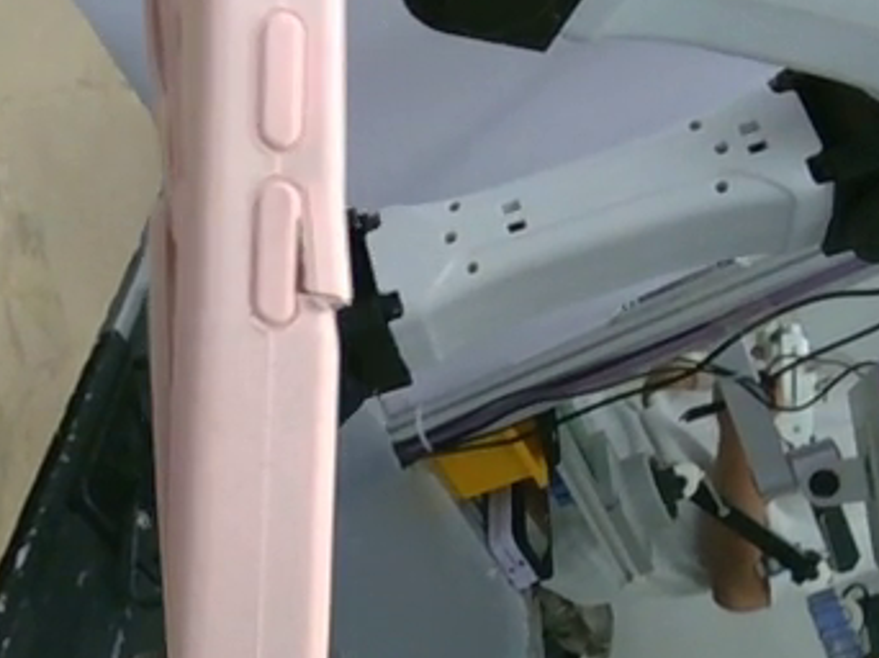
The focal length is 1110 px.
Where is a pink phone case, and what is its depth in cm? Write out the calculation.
Location: (250, 281)
Endpoints: (158, 473), (333, 472)
Size in pixels = √((333 − 158)² + (473 − 472)²) = 175 px
True size ≈ 1.3 cm
Depth = focal length × true size / size in pixels = 1110 × 1.3 / 175 = 8.2 cm
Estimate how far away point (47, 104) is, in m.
0.623
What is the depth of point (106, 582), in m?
0.501
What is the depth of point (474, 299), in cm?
48.3
